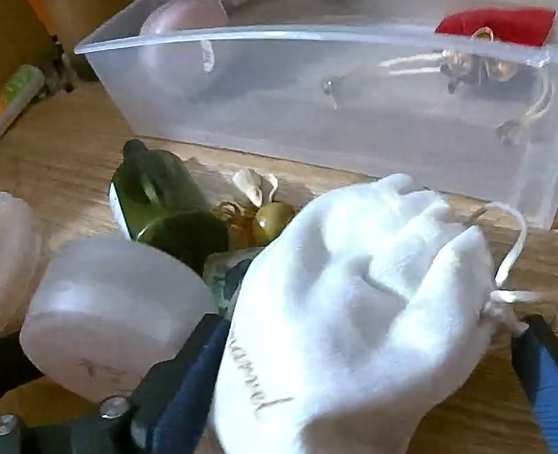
| the spot at <256, 115> vs the spot at <495, 380> farther | the spot at <256, 115> |
| the spot at <458, 242> camera range | 9 cm |
| the spot at <393, 209> z-depth | 10 cm |
| the spot at <393, 209>–the spot at <424, 76> distance | 5 cm |
| sensor-to-spot at <286, 179> distance | 20 cm |
| camera-to-spot at <424, 76> distance | 12 cm |
